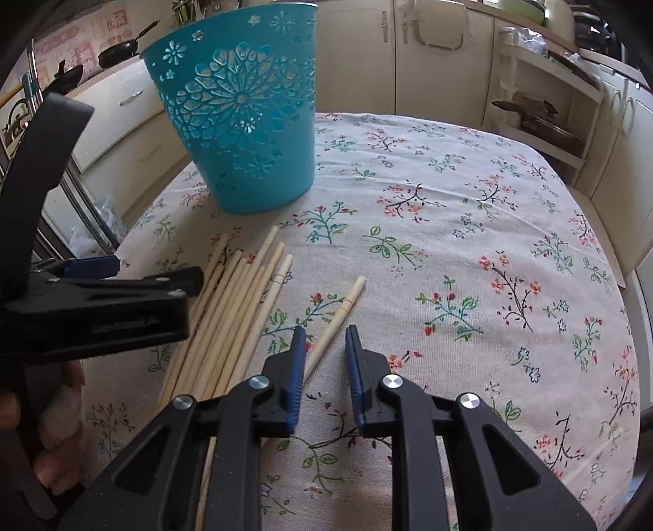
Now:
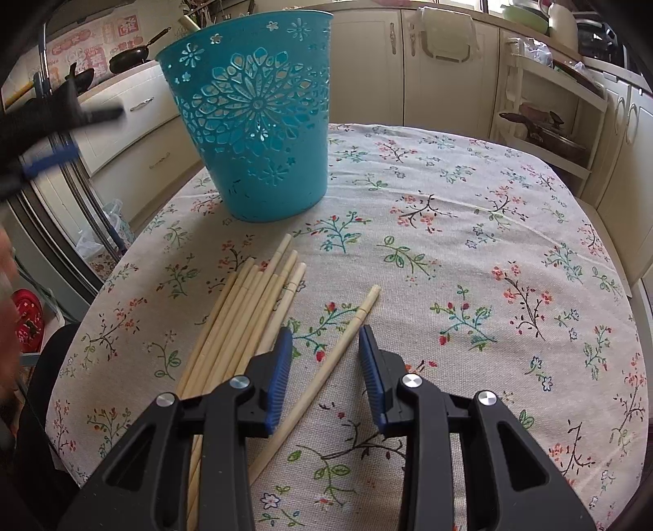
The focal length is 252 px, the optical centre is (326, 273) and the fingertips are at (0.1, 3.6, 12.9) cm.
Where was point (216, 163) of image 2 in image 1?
[202, 158]
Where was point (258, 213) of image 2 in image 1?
[245, 205]
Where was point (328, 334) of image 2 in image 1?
[314, 325]
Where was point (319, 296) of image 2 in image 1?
[306, 287]
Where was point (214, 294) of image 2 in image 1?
[203, 288]
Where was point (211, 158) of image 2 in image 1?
[197, 153]
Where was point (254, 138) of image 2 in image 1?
[239, 132]
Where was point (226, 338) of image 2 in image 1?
[215, 332]
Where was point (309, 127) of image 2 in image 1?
[294, 119]
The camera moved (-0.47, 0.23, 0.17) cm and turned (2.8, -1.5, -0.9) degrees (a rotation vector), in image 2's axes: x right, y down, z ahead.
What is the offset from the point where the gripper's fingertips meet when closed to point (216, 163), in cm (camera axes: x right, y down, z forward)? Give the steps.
Same point in image 1: (202, 158)
Lens distortion: too large to triangulate
Depth ≈ 15.7 cm
Right of the camera ≈ -7.9 cm
Down from the camera ≈ -8.0 cm
From the fingertips = (right, down, depth) − fingertips = (-7.9, -8.0, 15.7) − (0.1, 3.6, 12.9) = (-8.0, -11.6, 2.8) cm
If I closed now, would that point be between the fingertips? no
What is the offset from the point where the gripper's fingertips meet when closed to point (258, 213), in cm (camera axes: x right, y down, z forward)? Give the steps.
Same point in image 1: (245, 205)
Lens distortion: small
Corrected for the turn = (245, 205) rotated by (-2.8, 1.5, 0.9) degrees = (254, 217)
Shift in x = 254 − 258 = -4 px, too small to triangulate
Depth ≈ 19.3 cm
Right of the camera ≈ -5.4 cm
Down from the camera ≈ -4.9 cm
From the fingertips = (right, down, depth) − fingertips = (-5.4, -4.9, 19.3) − (0.1, 3.6, 12.9) = (-5.5, -8.5, 6.4) cm
If I closed now, would that point be between the fingertips? no
